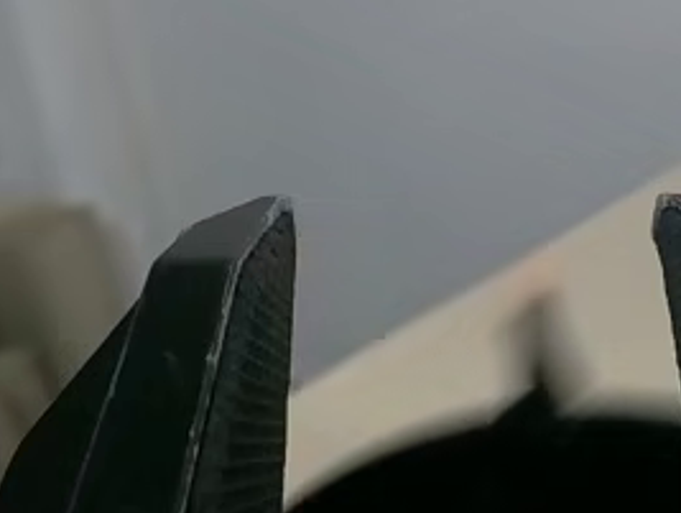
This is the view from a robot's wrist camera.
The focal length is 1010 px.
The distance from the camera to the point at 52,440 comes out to 0.07 m.
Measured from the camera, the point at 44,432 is 0.07 m away.
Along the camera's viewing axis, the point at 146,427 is 0.07 m out.
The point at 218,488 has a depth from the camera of 0.07 m.
